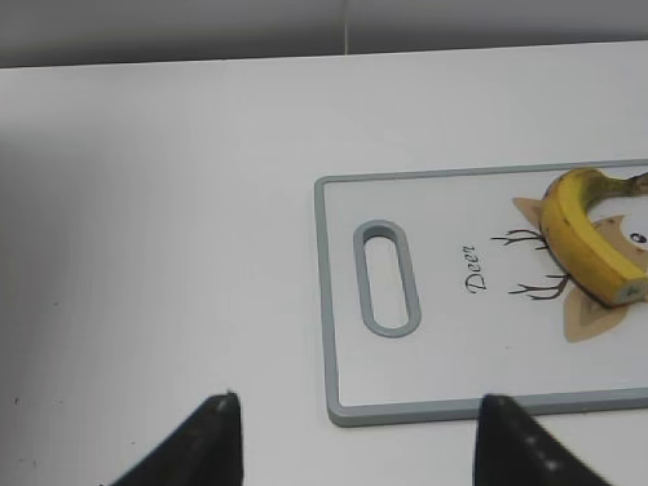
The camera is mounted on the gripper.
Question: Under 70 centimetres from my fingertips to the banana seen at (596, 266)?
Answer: Yes

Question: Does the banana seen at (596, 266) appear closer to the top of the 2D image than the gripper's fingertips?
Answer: Yes

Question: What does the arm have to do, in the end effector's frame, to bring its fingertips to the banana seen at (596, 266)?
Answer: Right by 16.6 centimetres, then down by 7.5 centimetres, then forward by 30.6 centimetres

